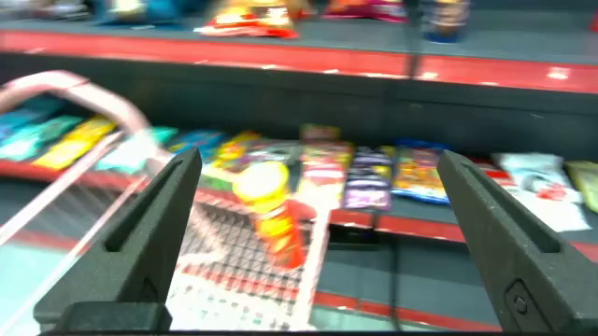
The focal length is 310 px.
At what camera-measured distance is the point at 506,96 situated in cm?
82.5

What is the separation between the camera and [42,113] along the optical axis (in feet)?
3.583

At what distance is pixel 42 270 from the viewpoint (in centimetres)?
129.7

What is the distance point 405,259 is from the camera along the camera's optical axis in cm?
115.2

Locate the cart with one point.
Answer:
(76, 187)

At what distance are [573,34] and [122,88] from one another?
1.196m

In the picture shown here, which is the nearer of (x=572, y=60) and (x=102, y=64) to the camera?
(x=572, y=60)

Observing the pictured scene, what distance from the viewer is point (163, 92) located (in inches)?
39.14

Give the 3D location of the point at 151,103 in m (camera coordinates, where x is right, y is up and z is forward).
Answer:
(-0.512, 0.243, 1.030)

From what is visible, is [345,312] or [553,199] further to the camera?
[345,312]

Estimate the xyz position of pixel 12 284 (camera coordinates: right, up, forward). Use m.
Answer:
(-1.209, -0.460, 1.255)

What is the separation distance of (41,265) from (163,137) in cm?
90.2

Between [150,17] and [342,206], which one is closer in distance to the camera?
[150,17]

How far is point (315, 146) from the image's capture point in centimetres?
96.5

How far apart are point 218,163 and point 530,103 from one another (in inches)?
35.34

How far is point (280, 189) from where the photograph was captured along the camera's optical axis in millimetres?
439

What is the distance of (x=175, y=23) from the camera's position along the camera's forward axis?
0.627 m

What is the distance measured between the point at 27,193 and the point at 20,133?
2.045ft
